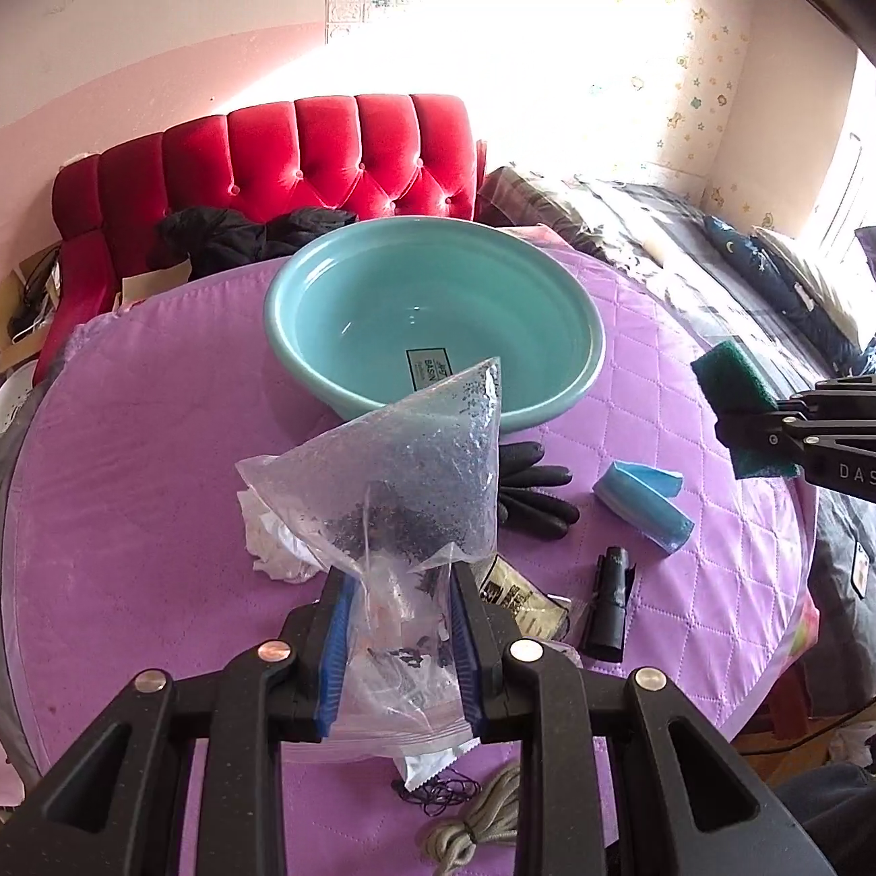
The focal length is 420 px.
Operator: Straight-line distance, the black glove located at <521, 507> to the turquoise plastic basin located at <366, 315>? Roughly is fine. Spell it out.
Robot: Twenty-four centimetres.
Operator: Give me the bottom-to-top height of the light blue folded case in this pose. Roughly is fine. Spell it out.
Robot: Six centimetres.
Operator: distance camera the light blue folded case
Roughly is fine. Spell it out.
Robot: Twenty-eight centimetres.
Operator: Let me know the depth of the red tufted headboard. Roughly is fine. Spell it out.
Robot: Ninety-two centimetres.
